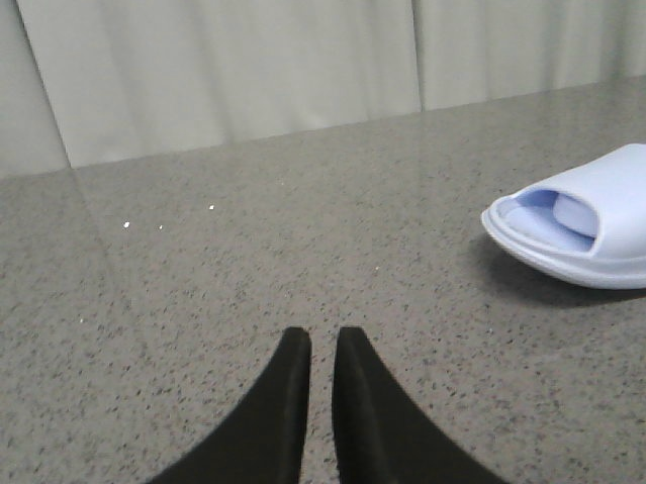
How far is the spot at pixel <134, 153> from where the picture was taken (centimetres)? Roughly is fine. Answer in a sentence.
Seen from the camera, the spot at pixel <134, 153> lies at a depth of 60 cm.
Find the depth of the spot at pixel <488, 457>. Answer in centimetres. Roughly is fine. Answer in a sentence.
Relative to the camera, the spot at pixel <488, 457> sits at a depth of 20 cm.
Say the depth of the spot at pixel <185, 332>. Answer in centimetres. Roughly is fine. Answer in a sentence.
In camera coordinates, the spot at pixel <185, 332> has a depth of 29 cm.
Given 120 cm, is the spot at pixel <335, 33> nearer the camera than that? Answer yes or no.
Yes.
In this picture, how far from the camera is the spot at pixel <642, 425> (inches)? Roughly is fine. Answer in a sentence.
In camera coordinates, the spot at pixel <642, 425> has a depth of 8 in.
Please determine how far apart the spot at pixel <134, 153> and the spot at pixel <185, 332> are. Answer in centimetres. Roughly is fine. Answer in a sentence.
As the crow flies, the spot at pixel <134, 153> to the spot at pixel <185, 332> is 37 cm.
